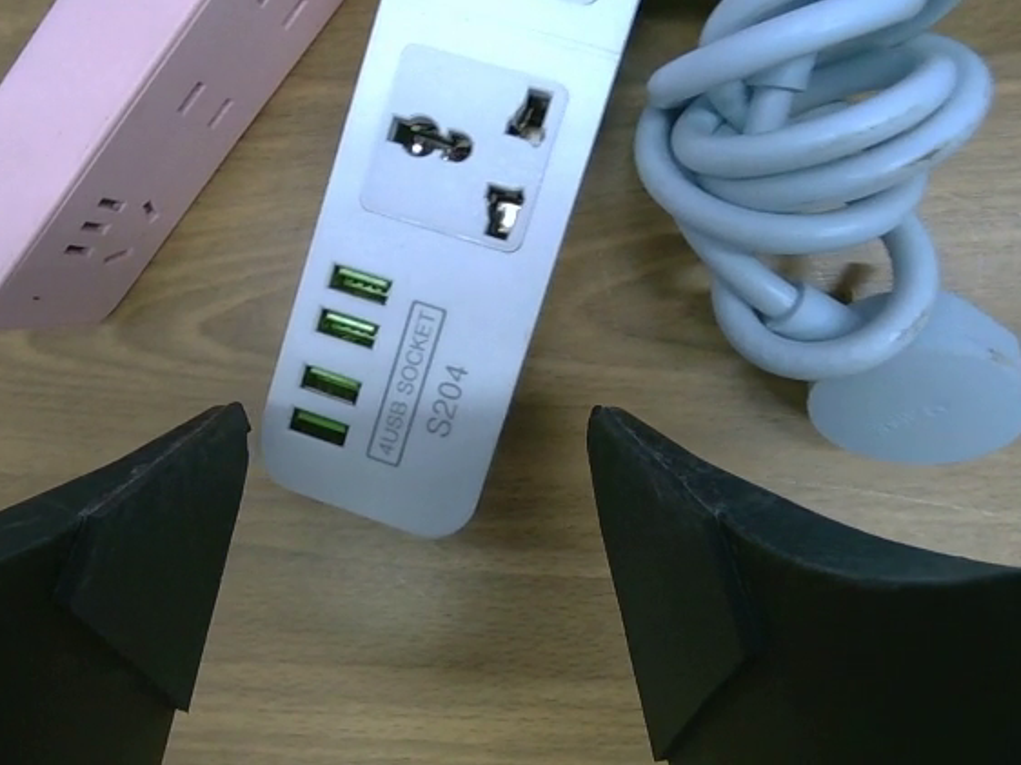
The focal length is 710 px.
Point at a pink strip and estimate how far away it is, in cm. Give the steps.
Location: (160, 95)
Edges: (52, 5), (235, 143)
Size in pixels = sqrt((235 - 52)**2 + (143 - 5)**2) = 229 px
Physical size ~ 4.7 cm
Distance from the camera = focal length * physical size / size in pixels = 710 * 4.7 / 229 = 14.6 cm
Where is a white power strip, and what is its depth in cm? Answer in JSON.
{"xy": [458, 202], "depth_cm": 14.0}
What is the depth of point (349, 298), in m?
0.145
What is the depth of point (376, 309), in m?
0.144
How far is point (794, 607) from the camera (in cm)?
6.3
